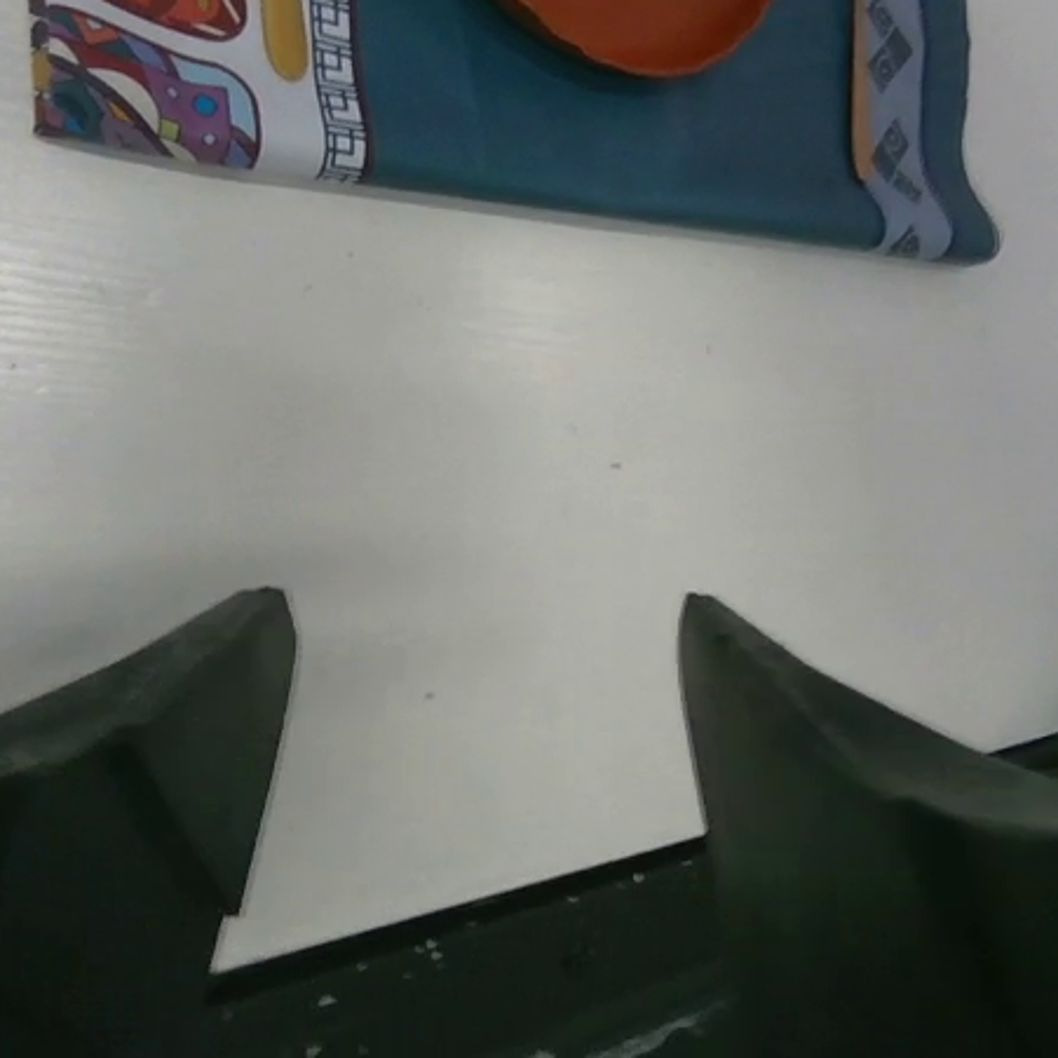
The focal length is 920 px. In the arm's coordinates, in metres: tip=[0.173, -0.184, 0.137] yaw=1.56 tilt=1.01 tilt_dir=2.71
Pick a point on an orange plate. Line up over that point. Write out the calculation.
Orange plate: at (653, 3)
Where the gripper would land: (251, 556)
Gap right in the image ≈ 0.137 m
Gap up in the image ≈ 0.190 m
Image right, in the arm's axes = (cos(yaw), sin(yaw)) = (cos(1.56), sin(1.56)) = (0.011, 1.000)
Image up, in the arm's axes = (-sin(yaw), cos(yaw)) = (-1.000, 0.011)
Move = gap right · image right + gap up · image up = 0.137 · (0.011, 1.000) + 0.190 · (-1.000, 0.011) = (-0.188, 0.139) m
New position = tip + move = (0.173, -0.184) + (-0.188, 0.139) = (-0.015, -0.045) m
Length of the move = √((-0.188)² + 0.139²) = 0.234 m
Lined up already (within 0.02 m)? 0.234 ≥ 0.02, so no
